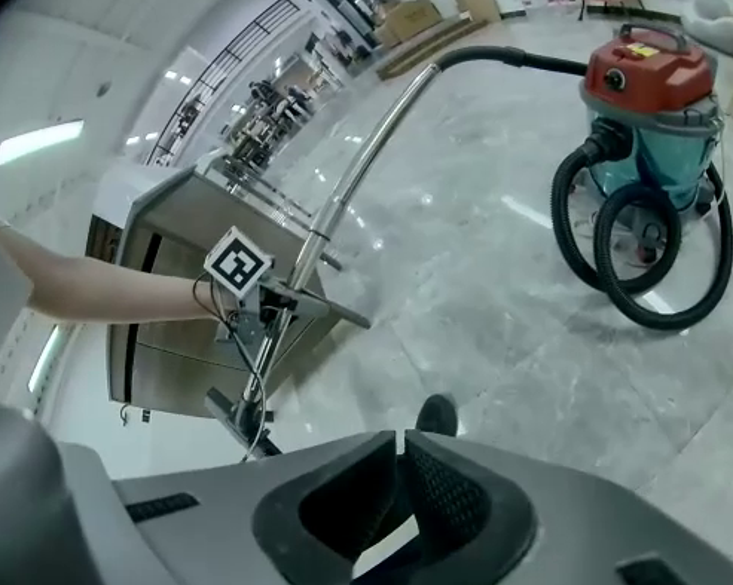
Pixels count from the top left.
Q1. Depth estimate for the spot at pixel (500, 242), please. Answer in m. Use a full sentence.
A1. The depth of the spot at pixel (500, 242) is 0.615 m.

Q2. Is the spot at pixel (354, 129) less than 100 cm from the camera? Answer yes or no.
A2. no

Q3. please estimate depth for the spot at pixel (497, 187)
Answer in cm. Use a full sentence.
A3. The estimated depth of the spot at pixel (497, 187) from the camera is 70.8 cm.

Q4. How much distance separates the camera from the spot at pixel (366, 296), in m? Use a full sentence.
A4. The spot at pixel (366, 296) sits 0.917 m from the camera.

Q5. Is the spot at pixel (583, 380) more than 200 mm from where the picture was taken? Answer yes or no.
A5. yes

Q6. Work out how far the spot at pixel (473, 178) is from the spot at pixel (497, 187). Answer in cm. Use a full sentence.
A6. The direct distance between the spot at pixel (473, 178) and the spot at pixel (497, 187) works out to 12.7 cm.

